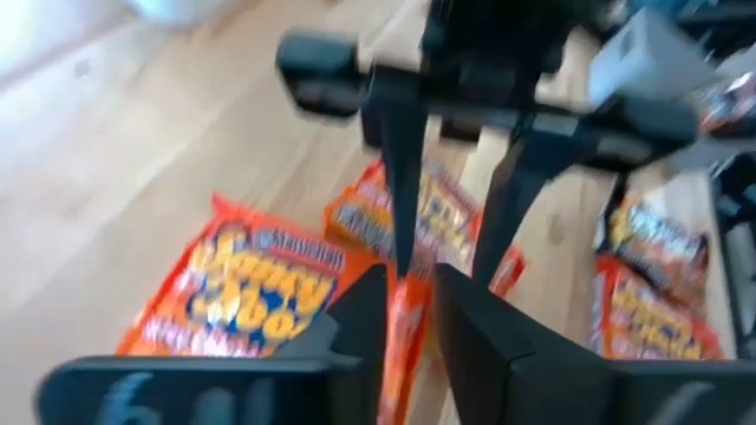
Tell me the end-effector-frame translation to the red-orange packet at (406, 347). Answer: right by 3 mm, down by 73 mm, forward by 61 mm
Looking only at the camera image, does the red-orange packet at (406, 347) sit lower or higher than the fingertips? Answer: lower
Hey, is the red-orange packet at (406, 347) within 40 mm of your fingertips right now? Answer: no
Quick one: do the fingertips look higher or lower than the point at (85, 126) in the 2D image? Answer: lower
